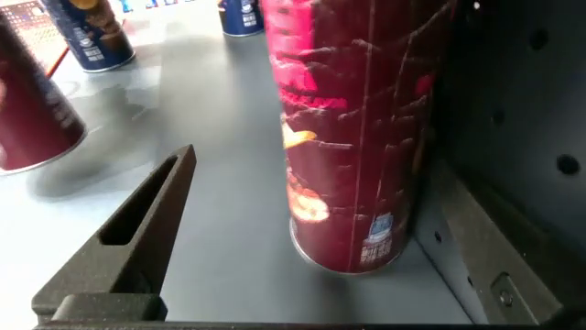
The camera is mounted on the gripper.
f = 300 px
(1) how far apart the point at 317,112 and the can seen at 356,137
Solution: 0.016 metres
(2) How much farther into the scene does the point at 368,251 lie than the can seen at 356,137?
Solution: 0.049 metres
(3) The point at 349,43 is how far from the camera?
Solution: 0.080 metres
